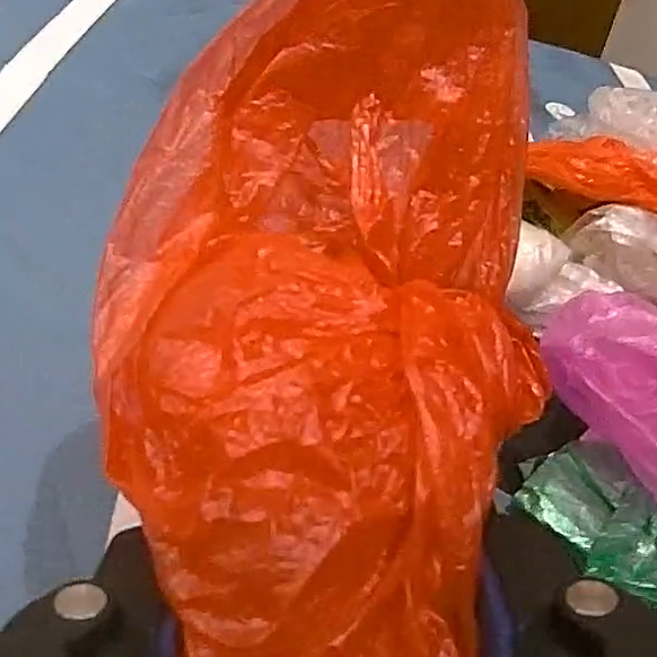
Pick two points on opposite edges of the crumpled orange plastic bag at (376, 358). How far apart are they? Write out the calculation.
Real span ≈ 7.0 cm
Edge pixels: (93, 376), (536, 348)
Span in the image = √((536 - 93)² + (376 - 348)²) = 444 px
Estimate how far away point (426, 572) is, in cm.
8.2
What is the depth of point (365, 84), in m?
0.104
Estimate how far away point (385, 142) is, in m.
0.104
